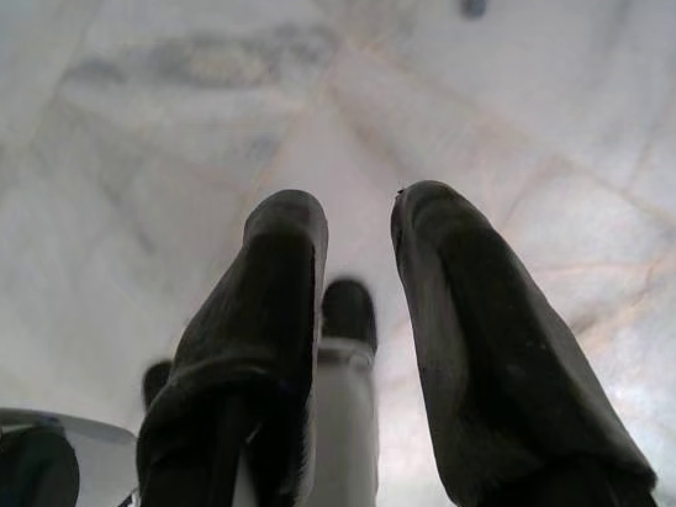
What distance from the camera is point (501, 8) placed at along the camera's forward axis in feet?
2.075

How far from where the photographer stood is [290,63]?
666 mm

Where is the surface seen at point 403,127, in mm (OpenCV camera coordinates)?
(86, -165, 650)

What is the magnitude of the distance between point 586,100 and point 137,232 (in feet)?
2.034

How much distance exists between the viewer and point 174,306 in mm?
687

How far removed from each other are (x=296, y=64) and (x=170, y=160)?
0.706 ft

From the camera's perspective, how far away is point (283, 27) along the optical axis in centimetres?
66.6

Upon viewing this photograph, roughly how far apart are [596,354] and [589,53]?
0.385 m

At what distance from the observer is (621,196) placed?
2.051 feet

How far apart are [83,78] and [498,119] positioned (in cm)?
57.3

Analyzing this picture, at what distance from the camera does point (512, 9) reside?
0.631 metres

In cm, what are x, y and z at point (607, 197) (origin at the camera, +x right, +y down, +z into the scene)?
(34.4, -7.1, 62.7)

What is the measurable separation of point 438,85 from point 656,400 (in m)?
0.495

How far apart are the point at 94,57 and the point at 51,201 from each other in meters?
0.211

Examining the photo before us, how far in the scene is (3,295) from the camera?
2.344ft

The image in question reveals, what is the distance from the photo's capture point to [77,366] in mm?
703

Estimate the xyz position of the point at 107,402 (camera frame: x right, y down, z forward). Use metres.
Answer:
(-0.321, 0.208, 0.698)

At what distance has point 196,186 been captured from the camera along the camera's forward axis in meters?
0.682
